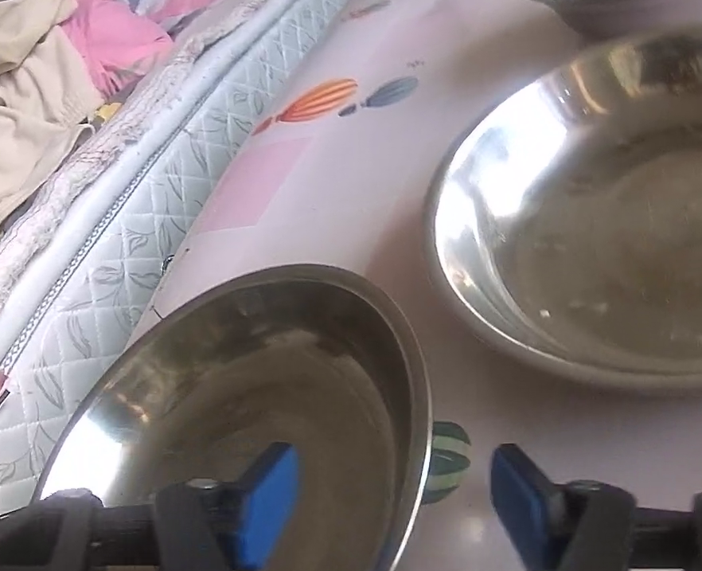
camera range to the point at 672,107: 232 mm
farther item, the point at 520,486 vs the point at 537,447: The point at 537,447
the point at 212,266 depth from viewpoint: 360 mm
